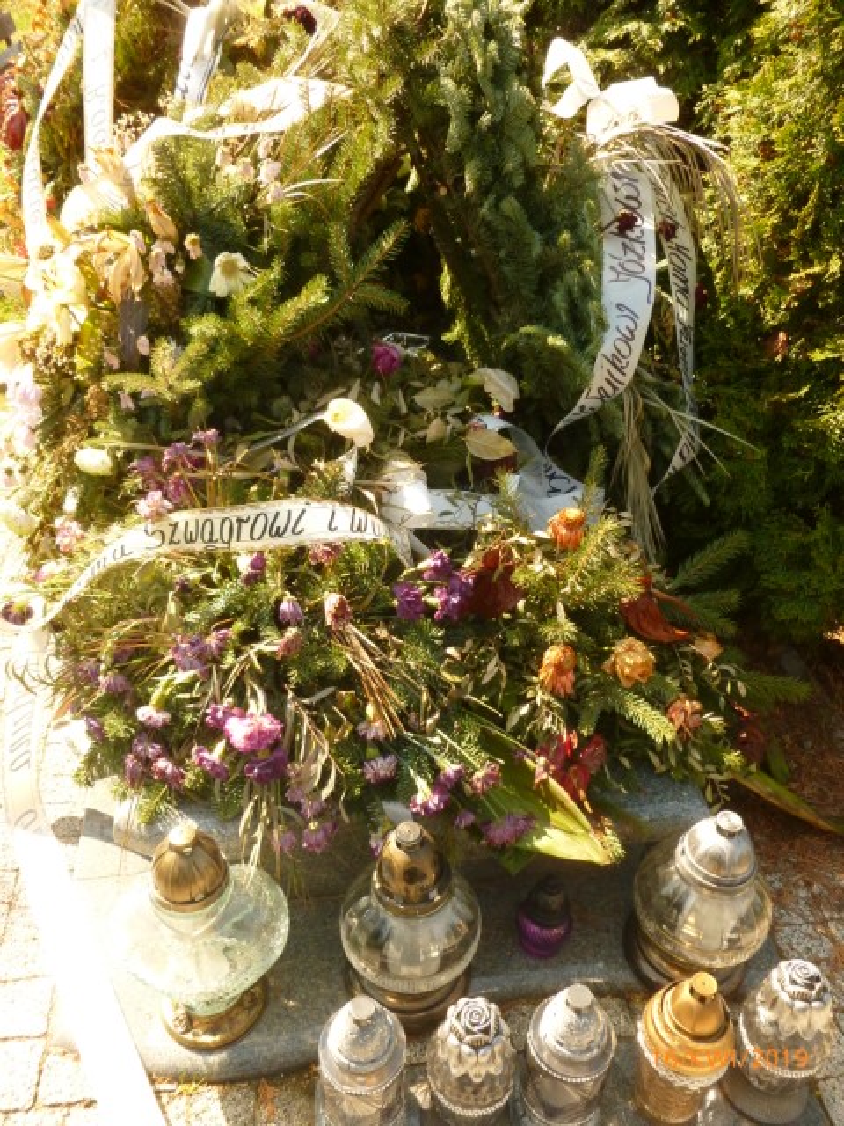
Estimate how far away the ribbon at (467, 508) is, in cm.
171.2
